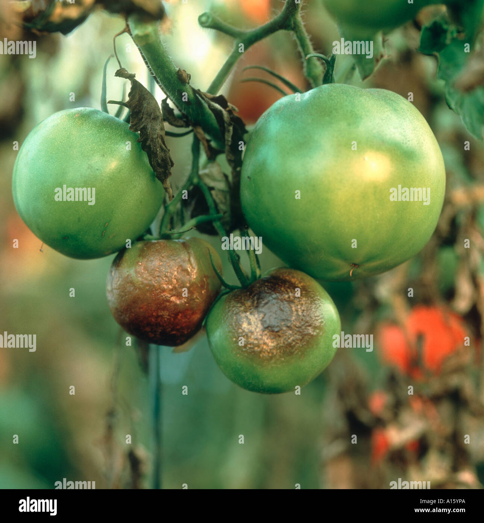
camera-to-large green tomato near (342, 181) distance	0.272 m
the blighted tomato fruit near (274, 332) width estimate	0.052 m
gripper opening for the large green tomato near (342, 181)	0.077 m
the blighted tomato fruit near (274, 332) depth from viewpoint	0.289 m
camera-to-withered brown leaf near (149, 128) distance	0.282 m
